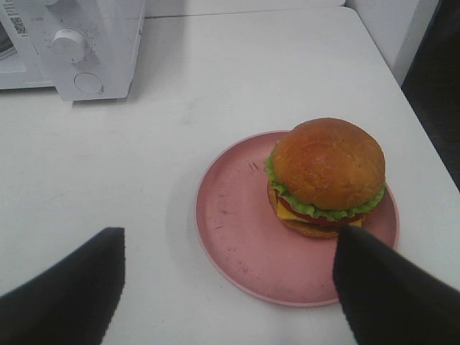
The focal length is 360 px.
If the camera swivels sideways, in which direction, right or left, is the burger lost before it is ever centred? Left.
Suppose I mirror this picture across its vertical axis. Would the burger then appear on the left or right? Left.
